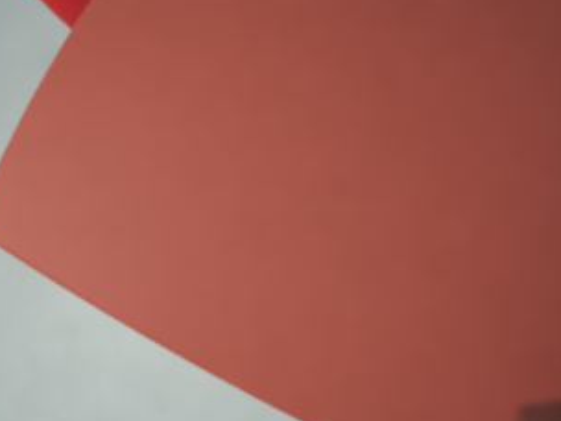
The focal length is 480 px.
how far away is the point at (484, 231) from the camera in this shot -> 147 millimeters
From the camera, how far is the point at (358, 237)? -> 147 millimeters
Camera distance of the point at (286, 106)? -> 150 millimeters
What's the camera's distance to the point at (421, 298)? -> 145 millimeters
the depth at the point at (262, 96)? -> 150 millimeters
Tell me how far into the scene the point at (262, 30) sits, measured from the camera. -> 152 millimeters
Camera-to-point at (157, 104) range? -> 150 millimeters
